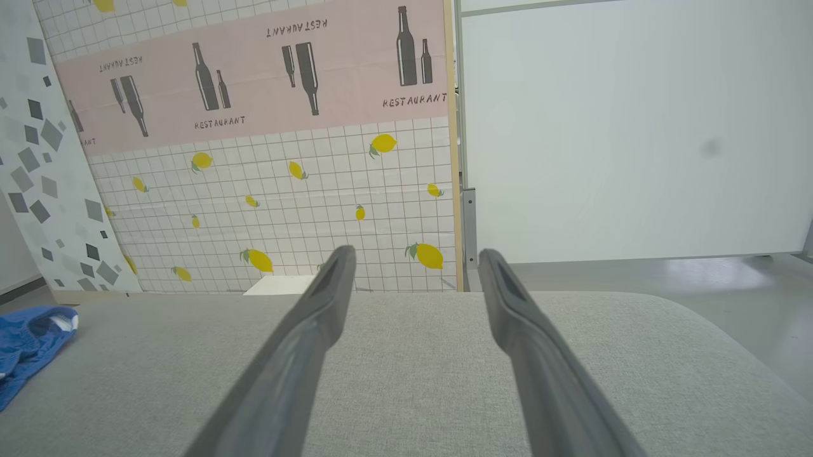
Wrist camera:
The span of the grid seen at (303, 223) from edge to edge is 0.469 meters.
